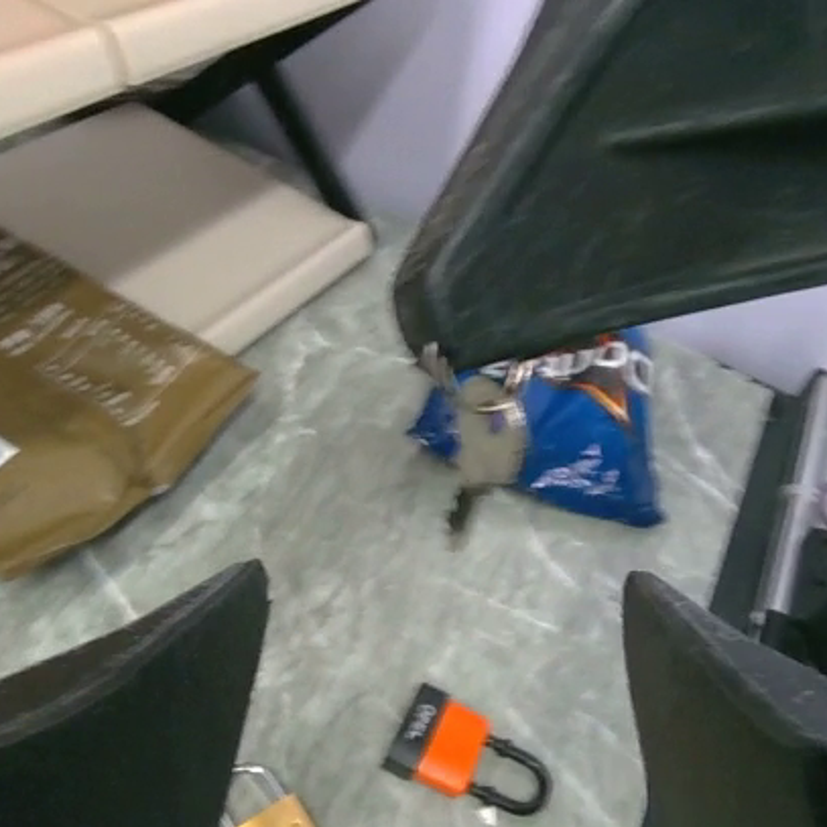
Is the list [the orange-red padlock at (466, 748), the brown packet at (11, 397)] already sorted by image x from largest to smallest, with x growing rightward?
yes
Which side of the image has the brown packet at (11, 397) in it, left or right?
left
